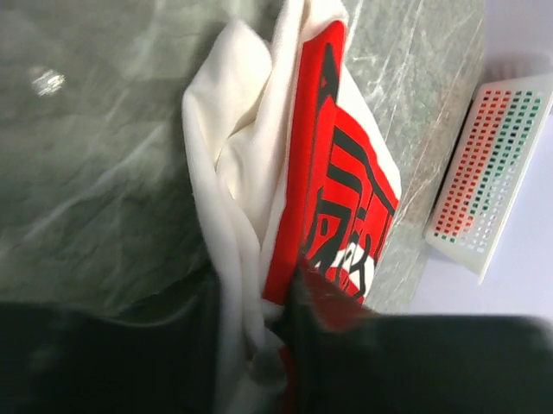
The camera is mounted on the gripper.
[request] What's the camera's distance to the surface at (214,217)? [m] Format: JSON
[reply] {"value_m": 0.11}
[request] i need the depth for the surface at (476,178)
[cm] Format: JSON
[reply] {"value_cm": 53}
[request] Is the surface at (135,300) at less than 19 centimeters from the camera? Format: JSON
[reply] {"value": true}
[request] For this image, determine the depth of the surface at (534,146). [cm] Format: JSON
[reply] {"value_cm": 47}
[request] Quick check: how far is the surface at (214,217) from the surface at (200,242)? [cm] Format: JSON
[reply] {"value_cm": 4}
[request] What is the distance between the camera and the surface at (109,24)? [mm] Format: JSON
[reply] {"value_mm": 92}
